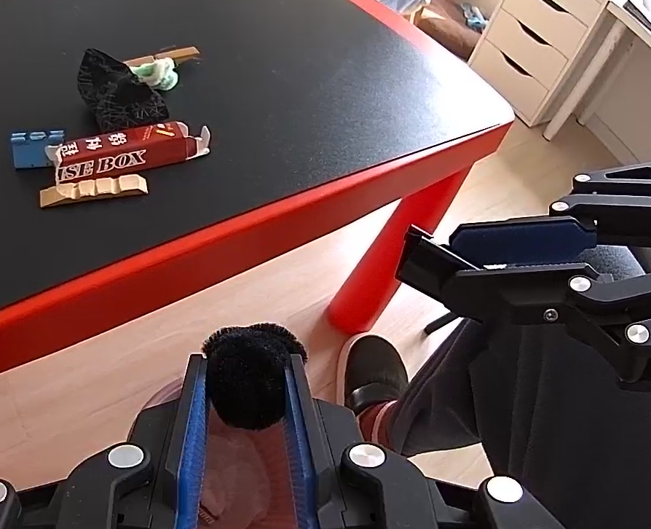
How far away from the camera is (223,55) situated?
0.327 meters

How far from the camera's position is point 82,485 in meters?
0.062

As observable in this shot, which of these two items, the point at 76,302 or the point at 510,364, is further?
the point at 510,364

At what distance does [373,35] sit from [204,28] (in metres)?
0.183

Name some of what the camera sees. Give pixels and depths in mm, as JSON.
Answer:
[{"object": "pale wood floor", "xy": [66, 410], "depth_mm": 543}, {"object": "red-rimmed table", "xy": [124, 272], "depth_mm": 196}]

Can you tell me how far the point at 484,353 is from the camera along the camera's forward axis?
341 mm

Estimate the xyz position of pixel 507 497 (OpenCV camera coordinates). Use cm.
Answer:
(3.5, 4.1, 6.9)

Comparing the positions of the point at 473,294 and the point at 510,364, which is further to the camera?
the point at 510,364

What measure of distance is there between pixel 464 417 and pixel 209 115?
31.7 centimetres

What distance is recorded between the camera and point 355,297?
0.706 m

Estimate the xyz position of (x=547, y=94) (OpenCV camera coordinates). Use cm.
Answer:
(82.2, -59.4, 139.7)

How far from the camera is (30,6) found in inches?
12.20

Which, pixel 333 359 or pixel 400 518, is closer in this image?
pixel 400 518

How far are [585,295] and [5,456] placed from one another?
678 mm

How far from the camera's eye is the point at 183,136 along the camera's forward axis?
239mm

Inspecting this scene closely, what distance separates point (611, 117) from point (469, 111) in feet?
6.010

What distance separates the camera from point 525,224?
6.27 inches

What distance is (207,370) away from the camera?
11.5cm
